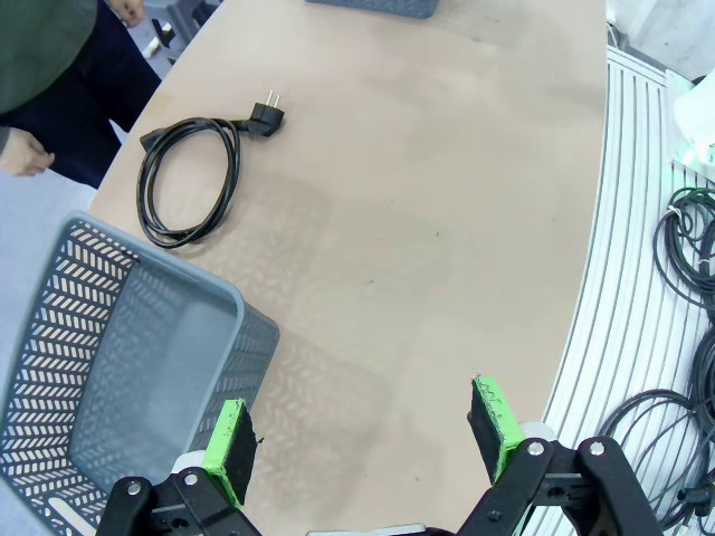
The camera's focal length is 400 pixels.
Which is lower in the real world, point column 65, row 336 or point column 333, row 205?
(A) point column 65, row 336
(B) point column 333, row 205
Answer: (B)
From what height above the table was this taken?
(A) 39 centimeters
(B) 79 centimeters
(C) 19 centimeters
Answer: (A)
